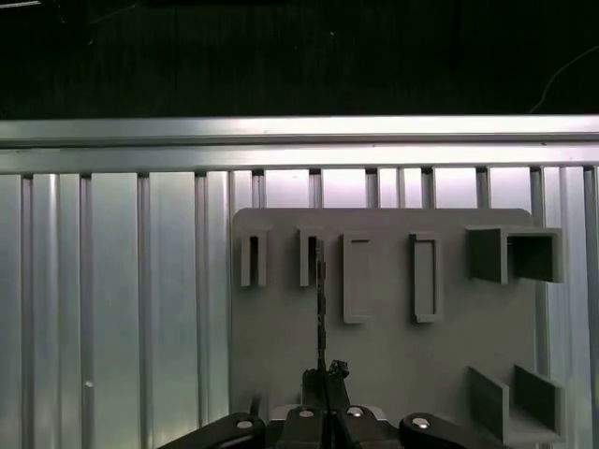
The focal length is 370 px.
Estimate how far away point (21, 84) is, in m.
1.043
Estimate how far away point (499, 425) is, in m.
0.217
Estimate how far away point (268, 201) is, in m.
0.256
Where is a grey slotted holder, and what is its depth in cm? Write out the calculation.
Position in the image: (413, 317)
Endpoints: (231, 326), (533, 326)
Size in pixels = 533 - 231 = 302 px
True size ~ 20.7 cm
Depth = focal length * true size / size in pixels = 370 * 20.7 / 302 = 25.4 cm
